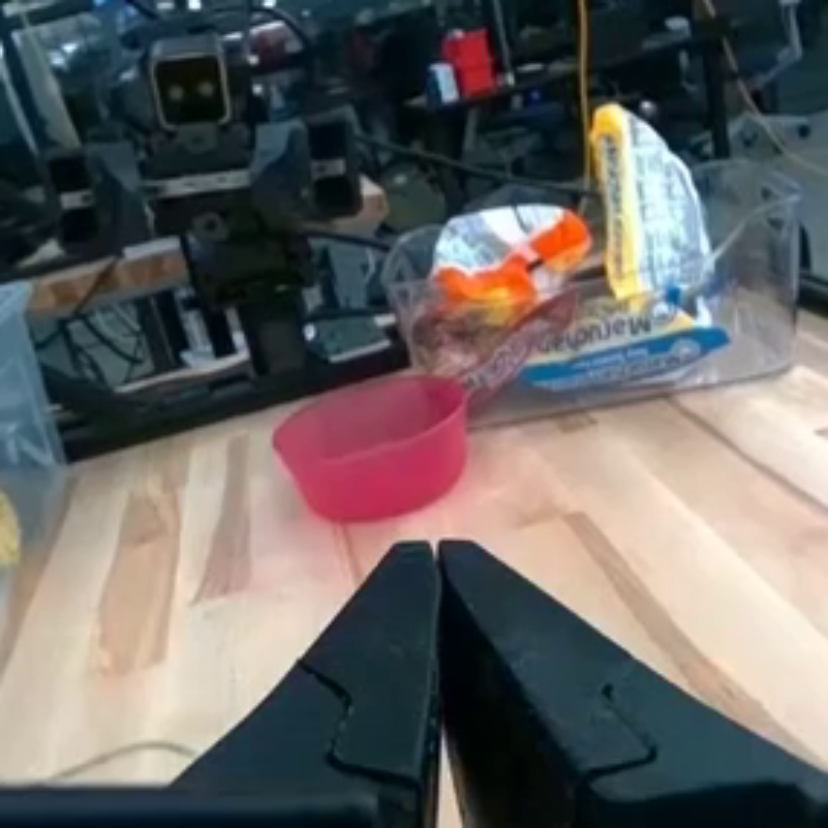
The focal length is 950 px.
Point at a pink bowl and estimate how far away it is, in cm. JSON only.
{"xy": [387, 411], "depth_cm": 61.3}
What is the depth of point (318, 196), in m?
0.58
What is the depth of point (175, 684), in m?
0.43
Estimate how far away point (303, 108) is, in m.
0.58
